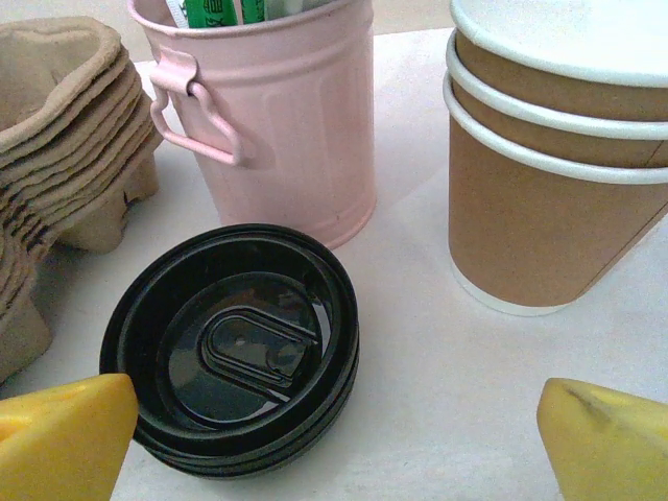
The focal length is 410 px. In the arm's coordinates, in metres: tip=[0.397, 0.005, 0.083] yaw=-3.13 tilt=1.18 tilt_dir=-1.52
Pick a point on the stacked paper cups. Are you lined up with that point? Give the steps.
Stacked paper cups: pixel (553, 198)
Spot straight below the gripper: (352, 471)
Error right in the picture ≈ 0.063 m
Error up in the picture ≈ 0.052 m
Picture right, in the arm's axes = (cos(yaw), sin(yaw)) = (cos(-3.13), sin(-3.13)) = (-1.000, -0.012)
Picture up, in the arm's axes = (-sin(yaw), cos(yaw)) = (0.012, -1.000)
Move = error right · picture right + error up · picture up = 0.063 · (-1.000, -0.012) + 0.052 · (0.012, -1.000) = (-0.062, -0.053) m
Goal = tip + move = (0.397, 0.005) + (-0.062, -0.053) = (0.335, -0.048) m
Distance to move = √((-0.062)² + (-0.053)²) = 0.082 m
Lined up (within 0.02 m)? 0.082 ≥ 0.02, so no
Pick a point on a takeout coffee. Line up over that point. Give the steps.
Takeout coffee: pixel (232, 350)
Spot straight below the gripper: (352, 471)
Error right in the picture ≈ -0.043 m
Error up in the picture ≈ 0.035 m
Picture right, in the arm's axes = (cos(yaw), sin(yaw)) = (cos(-3.13), sin(-3.13)) = (-1.000, -0.012)
Picture up, in the arm's axes = (-sin(yaw), cos(yaw)) = (0.012, -1.000)
Move = error right · picture right + error up · picture up = -0.043 · (-1.000, -0.012) + 0.035 · (0.012, -1.000) = (0.043, -0.034) m
Goal = tip + move = (0.397, 0.005) + (0.043, -0.034) = (0.440, -0.029) m
Distance to move = √(0.043² + (-0.034)²) = 0.055 m
Already lined up (within 0.02 m)? 0.055 ≥ 0.02, so no
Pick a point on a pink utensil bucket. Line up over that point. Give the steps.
Pink utensil bucket: pixel (282, 115)
Spot straight below the gripper: (352, 471)
Error right in the picture ≈ -0.019 m
Error up in the picture ≈ 0.098 m
Picture right, in the arm's axes = (cos(yaw), sin(yaw)) = (cos(-3.13), sin(-3.13)) = (-1.000, -0.012)
Picture up, in the arm's axes = (-sin(yaw), cos(yaw)) = (0.012, -1.000)
Move = error right · picture right + error up · picture up = -0.019 · (-1.000, -0.012) + 0.098 · (0.012, -1.000) = (0.020, -0.098) m
Goal = tip + move = (0.397, 0.005) + (0.020, -0.098) = (0.417, -0.093) m
Distance to move = √(0.020² + (-0.098)²) = 0.100 m
Already lined up (within 0.02 m)? 0.100 ≥ 0.02, so no
